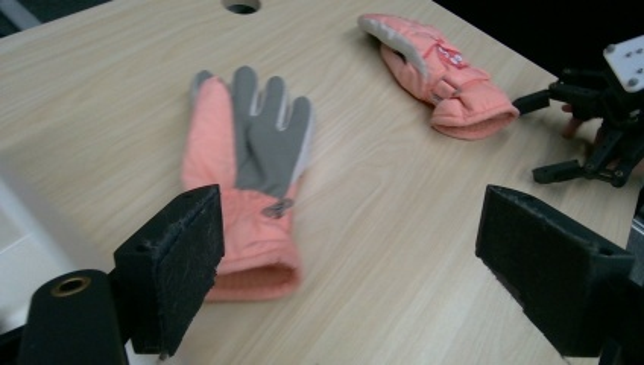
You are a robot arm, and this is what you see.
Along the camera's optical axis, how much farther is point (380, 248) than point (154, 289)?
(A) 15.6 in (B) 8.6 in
(B)
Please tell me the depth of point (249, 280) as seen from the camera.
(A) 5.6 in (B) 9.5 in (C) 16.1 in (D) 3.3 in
(B)
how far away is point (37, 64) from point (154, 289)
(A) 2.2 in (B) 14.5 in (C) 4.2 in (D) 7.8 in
(B)
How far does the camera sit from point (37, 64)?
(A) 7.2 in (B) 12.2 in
(B)
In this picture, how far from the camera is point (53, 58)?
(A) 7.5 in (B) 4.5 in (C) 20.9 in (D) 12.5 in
(D)
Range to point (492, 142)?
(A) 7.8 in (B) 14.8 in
(B)
